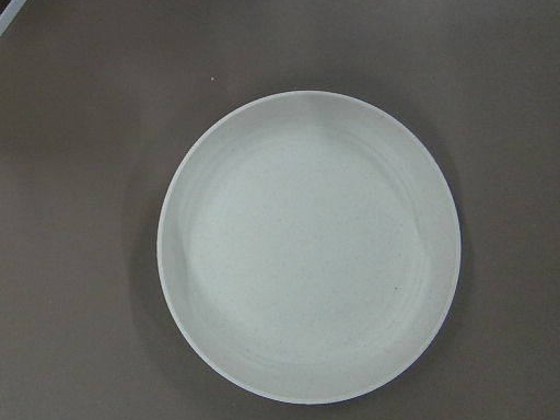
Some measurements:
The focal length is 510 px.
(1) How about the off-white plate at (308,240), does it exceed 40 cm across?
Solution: no
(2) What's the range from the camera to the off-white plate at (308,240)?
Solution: approximately 13.9 in
